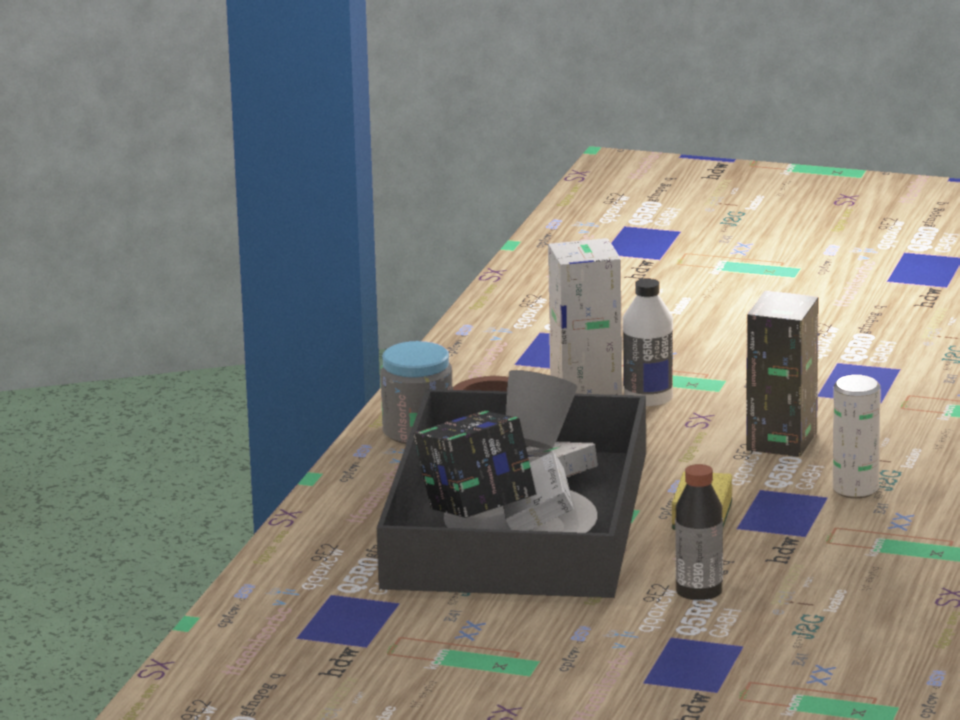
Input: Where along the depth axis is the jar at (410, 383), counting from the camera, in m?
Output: 4.59 metres.
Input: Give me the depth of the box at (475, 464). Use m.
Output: 4.30 metres.
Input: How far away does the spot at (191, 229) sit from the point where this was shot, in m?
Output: 7.04 metres.
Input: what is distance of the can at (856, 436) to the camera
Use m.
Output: 4.43 metres.
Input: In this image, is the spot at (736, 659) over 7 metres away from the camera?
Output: Nope.
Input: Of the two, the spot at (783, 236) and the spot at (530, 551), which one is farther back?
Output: The spot at (783, 236).
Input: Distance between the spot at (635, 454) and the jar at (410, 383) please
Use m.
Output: 0.31 metres.
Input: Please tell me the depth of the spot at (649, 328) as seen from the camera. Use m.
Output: 4.68 metres.
